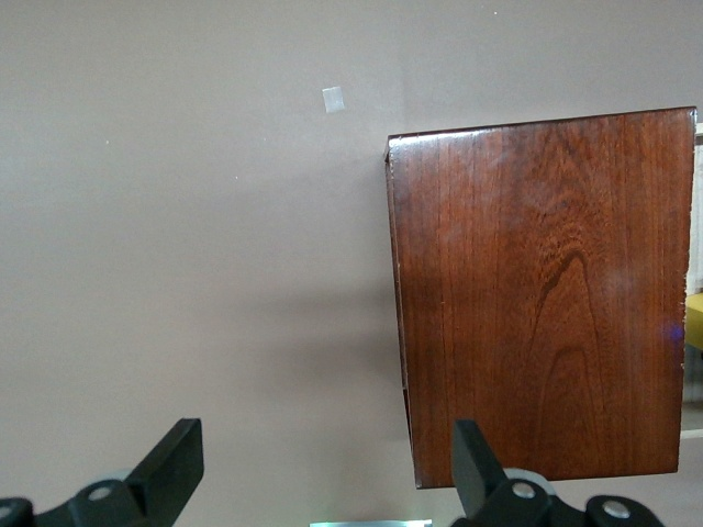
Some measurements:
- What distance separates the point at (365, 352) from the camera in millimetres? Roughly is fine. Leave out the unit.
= 617
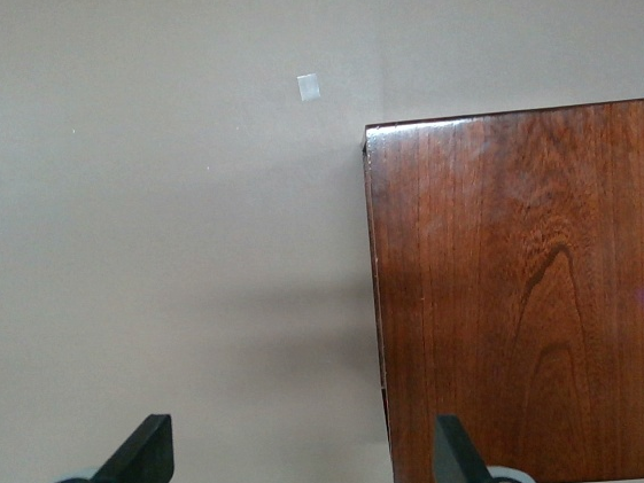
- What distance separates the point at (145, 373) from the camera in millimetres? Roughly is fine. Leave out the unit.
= 632
